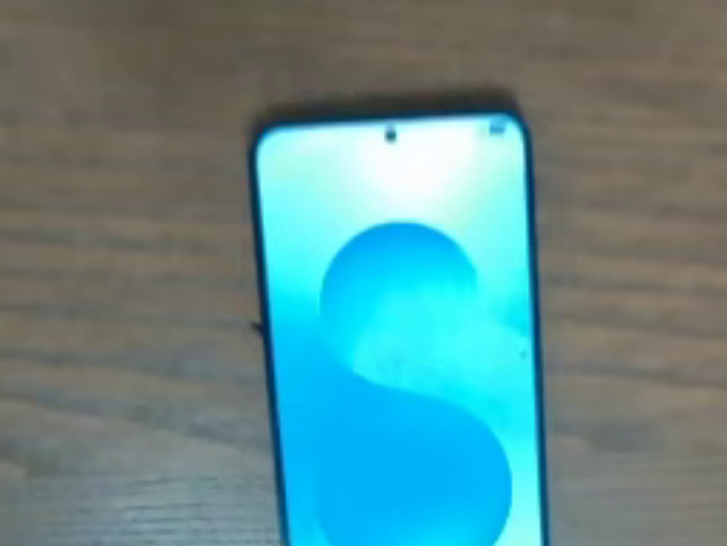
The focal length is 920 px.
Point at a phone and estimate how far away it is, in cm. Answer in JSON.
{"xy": [394, 241], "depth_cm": 24.5}
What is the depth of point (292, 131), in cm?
24.0
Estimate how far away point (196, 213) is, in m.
0.25
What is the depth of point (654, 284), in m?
0.26
